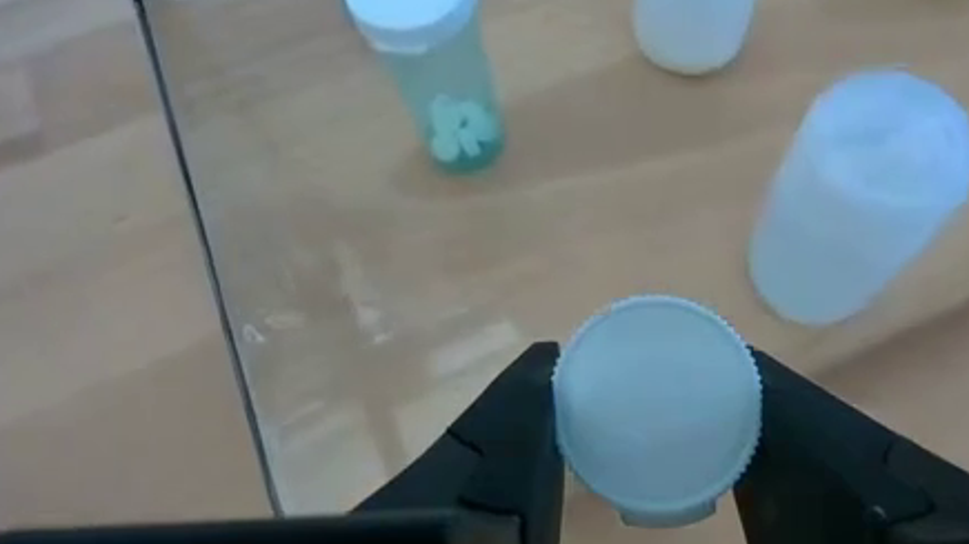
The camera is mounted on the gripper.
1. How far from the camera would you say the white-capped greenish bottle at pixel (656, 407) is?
about 0.088 metres
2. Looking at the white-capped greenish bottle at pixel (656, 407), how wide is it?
about 0.027 metres
